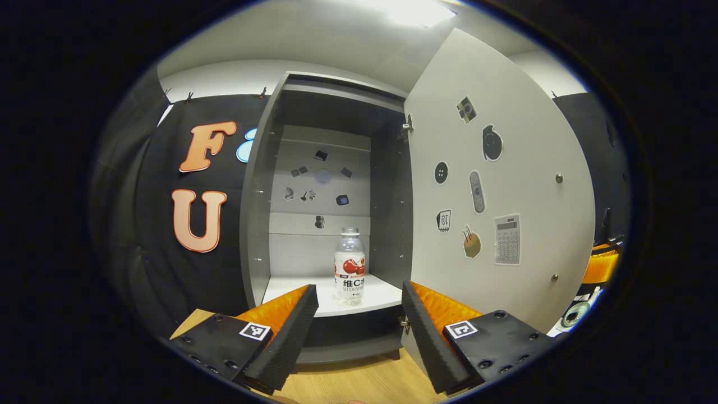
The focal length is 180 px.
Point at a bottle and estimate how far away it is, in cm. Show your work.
Position in the image: (350, 268)
Edges: (334, 266), (365, 266)
Size in the image = 365 − 334 = 31 px
Real size ≈ 6.7 cm
Distance = focal length × real size / size in the image = 180 × 6.7 / 31 = 38.9 cm
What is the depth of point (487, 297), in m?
0.178
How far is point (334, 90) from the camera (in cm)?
40.8
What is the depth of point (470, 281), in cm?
21.8
